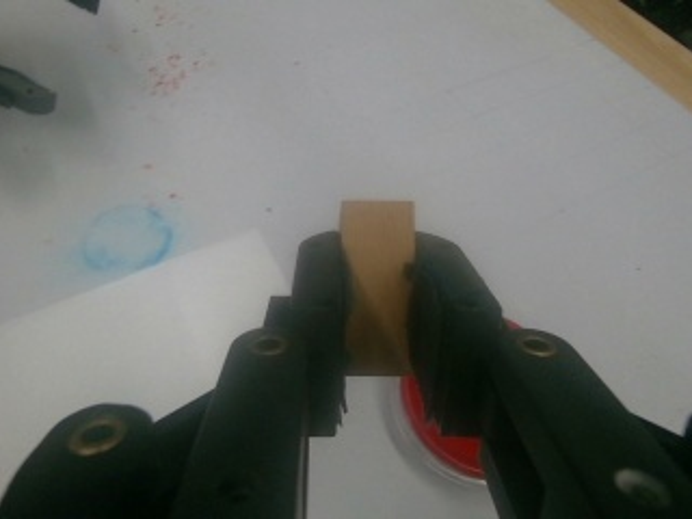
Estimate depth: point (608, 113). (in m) 0.339 m.
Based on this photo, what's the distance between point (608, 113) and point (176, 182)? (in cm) 30.2 cm.
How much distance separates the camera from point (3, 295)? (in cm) 23.4 cm.
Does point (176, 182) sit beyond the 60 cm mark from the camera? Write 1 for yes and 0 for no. 0
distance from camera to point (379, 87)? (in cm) 33.5 cm.
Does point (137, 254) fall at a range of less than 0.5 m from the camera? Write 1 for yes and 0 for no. 1
